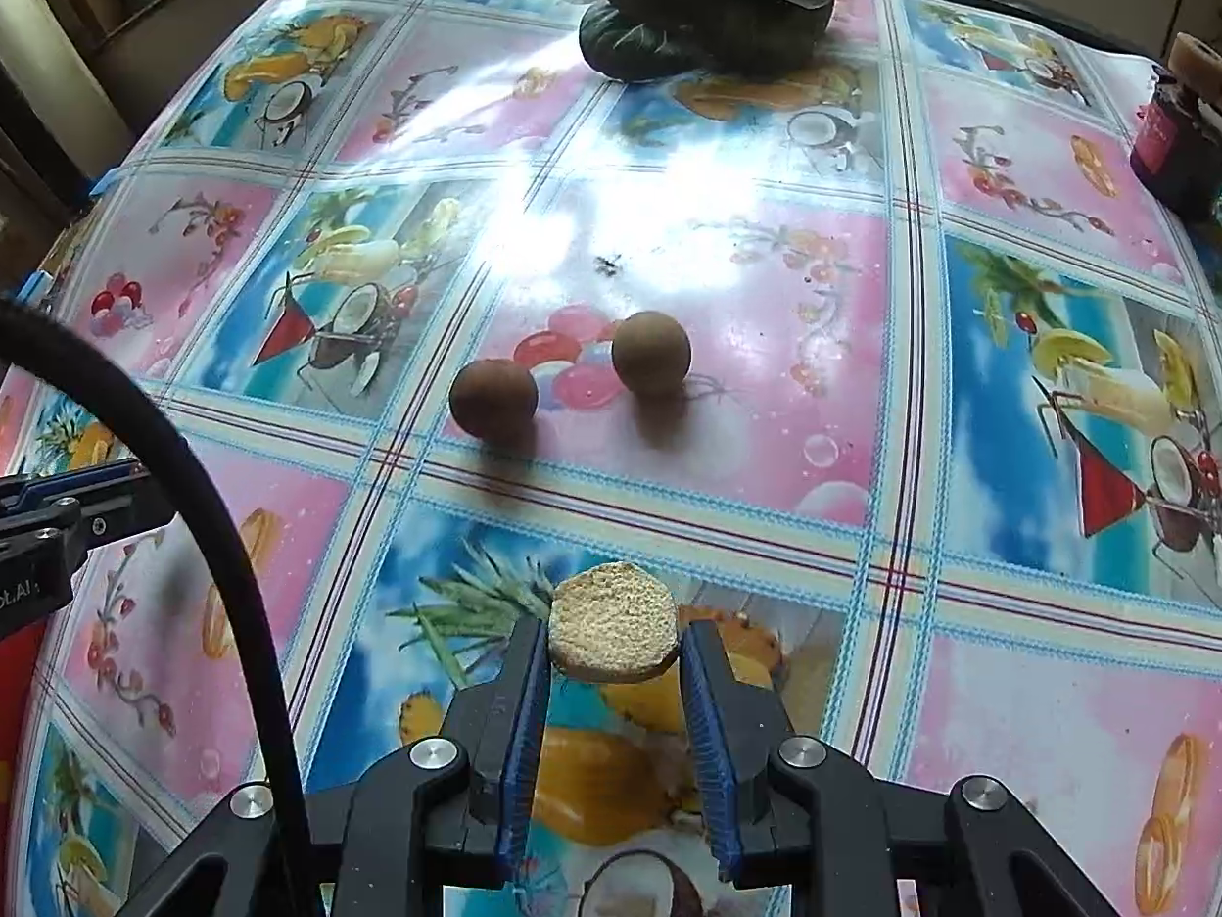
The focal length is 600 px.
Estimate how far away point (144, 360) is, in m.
0.241
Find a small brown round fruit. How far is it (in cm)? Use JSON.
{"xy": [650, 350], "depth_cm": 16.0}
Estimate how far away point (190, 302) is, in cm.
25.2
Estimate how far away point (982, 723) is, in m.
0.122
